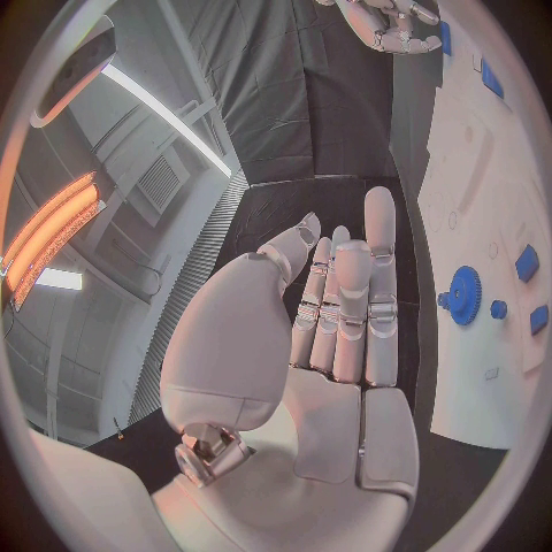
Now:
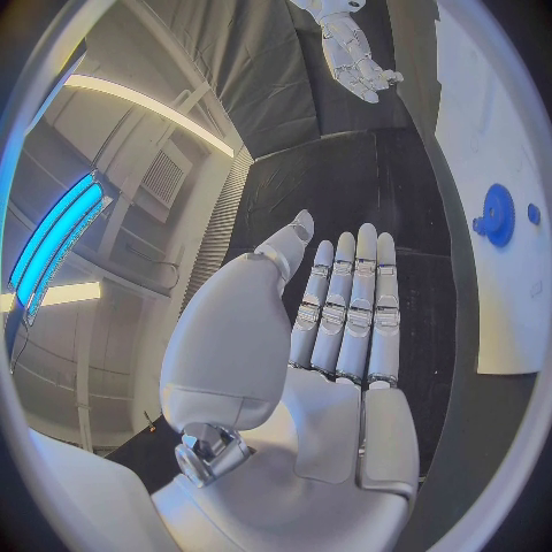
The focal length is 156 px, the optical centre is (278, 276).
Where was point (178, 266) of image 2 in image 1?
[162, 274]
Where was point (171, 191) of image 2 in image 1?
[165, 197]
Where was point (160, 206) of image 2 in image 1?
[152, 209]
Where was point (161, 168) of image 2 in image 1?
[159, 172]
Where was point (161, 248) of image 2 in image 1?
[147, 252]
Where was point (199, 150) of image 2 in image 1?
[198, 162]
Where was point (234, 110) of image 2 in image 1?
[236, 134]
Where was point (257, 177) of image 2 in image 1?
[249, 203]
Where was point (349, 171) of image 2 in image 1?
[337, 214]
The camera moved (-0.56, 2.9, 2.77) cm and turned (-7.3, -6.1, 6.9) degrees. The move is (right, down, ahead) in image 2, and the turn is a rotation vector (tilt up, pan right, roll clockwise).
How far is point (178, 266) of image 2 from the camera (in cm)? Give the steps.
Match in image 1: (162, 274)
Lens distortion: too large to triangulate
Estimated depth ≈ 156.3 cm
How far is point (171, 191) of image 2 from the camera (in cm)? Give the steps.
Match in image 1: (165, 197)
Lens distortion: too large to triangulate
Estimated depth ≈ 148.1 cm
